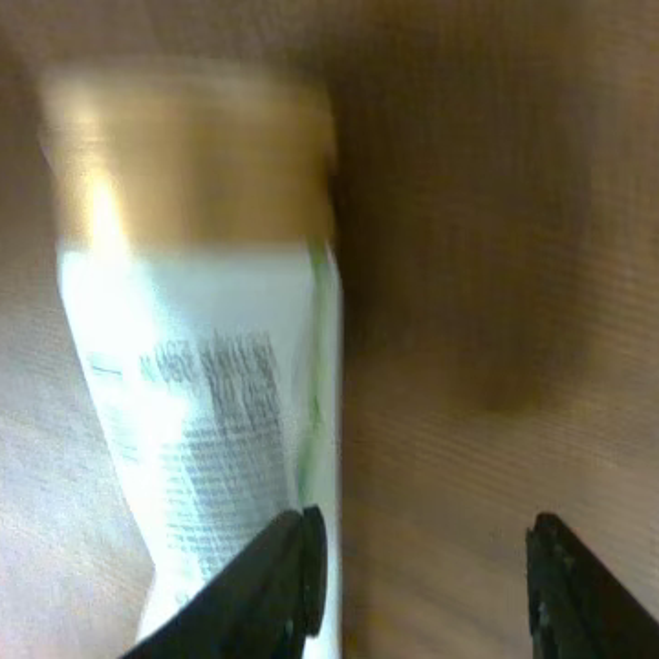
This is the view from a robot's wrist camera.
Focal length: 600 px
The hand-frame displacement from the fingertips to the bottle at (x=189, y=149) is 35 mm to the left, 58 mm up and 25 mm forward.
